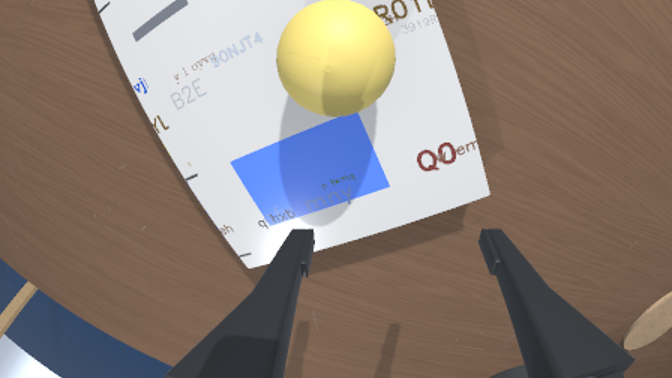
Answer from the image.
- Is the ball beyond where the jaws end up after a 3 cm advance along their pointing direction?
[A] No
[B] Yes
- A
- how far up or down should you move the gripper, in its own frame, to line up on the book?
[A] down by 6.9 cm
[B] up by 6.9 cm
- B
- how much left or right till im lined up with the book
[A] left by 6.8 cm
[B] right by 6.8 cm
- A
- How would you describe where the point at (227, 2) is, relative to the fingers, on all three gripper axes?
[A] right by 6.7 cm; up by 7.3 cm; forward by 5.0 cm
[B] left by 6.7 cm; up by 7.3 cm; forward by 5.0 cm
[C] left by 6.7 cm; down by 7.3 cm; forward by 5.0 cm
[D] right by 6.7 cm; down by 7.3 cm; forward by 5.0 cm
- B
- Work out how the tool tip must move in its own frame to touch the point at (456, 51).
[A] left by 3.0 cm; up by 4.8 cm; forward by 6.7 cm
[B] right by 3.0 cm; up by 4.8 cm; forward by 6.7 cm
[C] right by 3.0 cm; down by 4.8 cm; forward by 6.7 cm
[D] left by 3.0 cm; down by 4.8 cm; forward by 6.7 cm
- B
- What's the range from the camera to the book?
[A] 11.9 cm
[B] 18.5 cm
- A
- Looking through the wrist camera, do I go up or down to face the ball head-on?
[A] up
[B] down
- A
